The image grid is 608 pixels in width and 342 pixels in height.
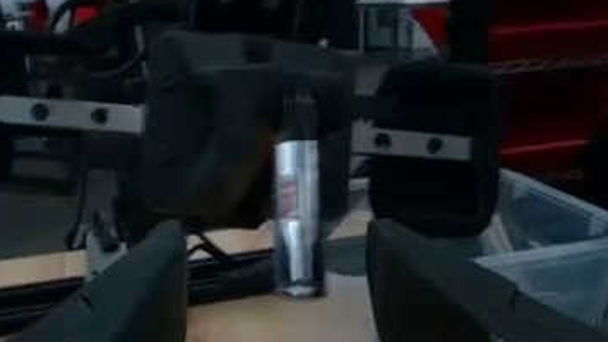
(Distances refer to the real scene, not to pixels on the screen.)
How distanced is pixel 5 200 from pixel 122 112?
3.42 metres

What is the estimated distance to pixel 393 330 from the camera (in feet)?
0.31

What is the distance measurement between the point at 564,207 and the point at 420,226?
33.5cm

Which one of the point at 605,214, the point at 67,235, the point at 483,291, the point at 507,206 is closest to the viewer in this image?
the point at 483,291

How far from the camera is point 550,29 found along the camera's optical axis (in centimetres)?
150.5

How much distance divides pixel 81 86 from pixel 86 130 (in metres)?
0.02

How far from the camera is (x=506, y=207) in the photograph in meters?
0.58

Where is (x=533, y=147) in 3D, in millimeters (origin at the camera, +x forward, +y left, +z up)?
(1602, -608, 65)

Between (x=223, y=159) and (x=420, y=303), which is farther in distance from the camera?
(x=223, y=159)

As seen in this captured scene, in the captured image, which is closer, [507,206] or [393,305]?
[393,305]

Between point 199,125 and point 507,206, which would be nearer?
point 199,125

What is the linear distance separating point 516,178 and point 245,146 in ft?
1.55

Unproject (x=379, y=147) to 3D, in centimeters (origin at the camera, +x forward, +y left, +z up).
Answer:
(21.2, -2.7, 0.9)

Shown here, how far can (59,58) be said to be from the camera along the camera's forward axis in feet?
0.62

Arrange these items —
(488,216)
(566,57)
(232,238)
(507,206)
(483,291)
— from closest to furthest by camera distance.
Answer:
1. (483,291)
2. (488,216)
3. (507,206)
4. (232,238)
5. (566,57)

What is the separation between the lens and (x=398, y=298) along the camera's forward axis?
0.09 meters

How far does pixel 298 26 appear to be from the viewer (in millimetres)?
222

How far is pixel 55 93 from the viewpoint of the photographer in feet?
0.61

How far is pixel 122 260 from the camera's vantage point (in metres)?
0.09

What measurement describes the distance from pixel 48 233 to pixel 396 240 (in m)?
2.92

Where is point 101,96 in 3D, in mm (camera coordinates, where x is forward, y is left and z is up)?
(187, 71, 26)

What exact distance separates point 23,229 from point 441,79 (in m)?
2.96

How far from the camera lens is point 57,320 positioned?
6.4 cm
